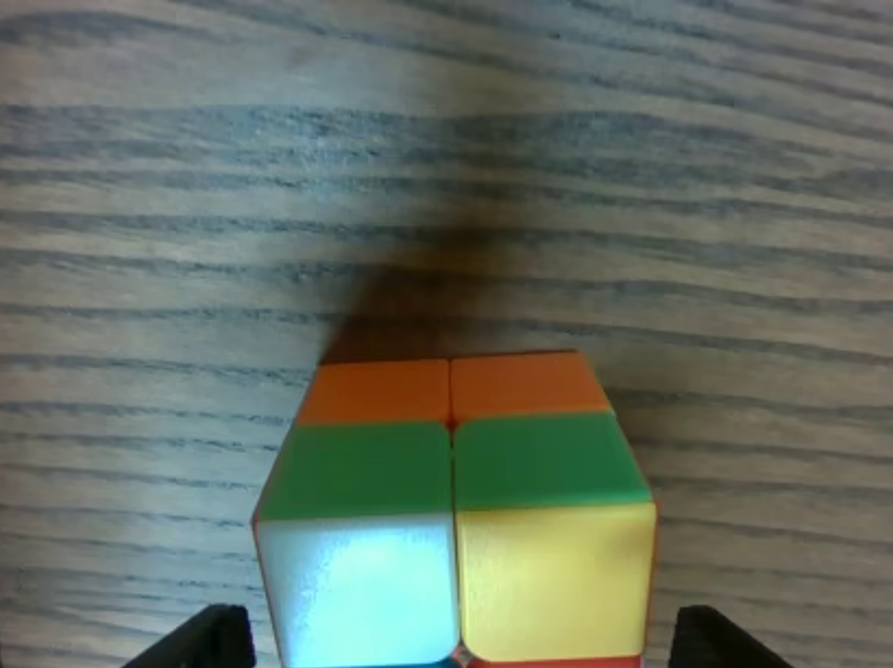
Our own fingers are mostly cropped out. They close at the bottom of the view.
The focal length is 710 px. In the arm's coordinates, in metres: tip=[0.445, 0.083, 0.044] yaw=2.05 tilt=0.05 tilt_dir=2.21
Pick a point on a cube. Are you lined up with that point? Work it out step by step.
Cube: at (456, 568)
Where the gripper would land: (447, 648)
Offset right in the picture ≈ 0.001 m
Offset up in the picture ≈ 0.017 m
Picture right, in the arm's axes = (cos(yaw), sin(yaw)) = (cos(2.05), sin(2.05)) = (-0.461, 0.887)
Picture up, in the arm's axes = (-sin(yaw), cos(yaw)) = (-0.887, -0.461)
Move = offset right × picture right + offset up × picture up = 0.001 × (-0.461, 0.887) + 0.017 × (-0.887, -0.461) = (-0.016, -0.007) m
Target = tip + move = (0.445, 0.083) + (-0.016, -0.007) = (0.429, 0.076) m
Length of the move = √((-0.016)² + (-0.007)²) = 0.017 m
Lined up (within 0.02 m)? 0.017 < 0.02, so yes
